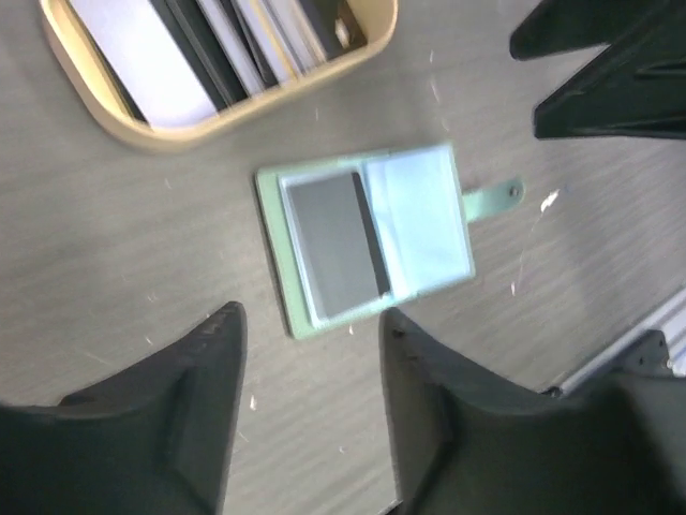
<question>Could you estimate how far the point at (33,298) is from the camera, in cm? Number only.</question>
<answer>21.5</answer>
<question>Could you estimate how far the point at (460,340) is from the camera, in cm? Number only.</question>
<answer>35.6</answer>
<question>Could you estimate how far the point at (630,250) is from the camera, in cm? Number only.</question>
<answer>47.8</answer>
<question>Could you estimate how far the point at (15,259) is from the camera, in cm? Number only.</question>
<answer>21.2</answer>
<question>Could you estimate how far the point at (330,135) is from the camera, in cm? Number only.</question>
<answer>30.3</answer>
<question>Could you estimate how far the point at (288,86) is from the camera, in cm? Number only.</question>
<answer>24.9</answer>
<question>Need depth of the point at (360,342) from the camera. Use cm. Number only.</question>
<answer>31.1</answer>
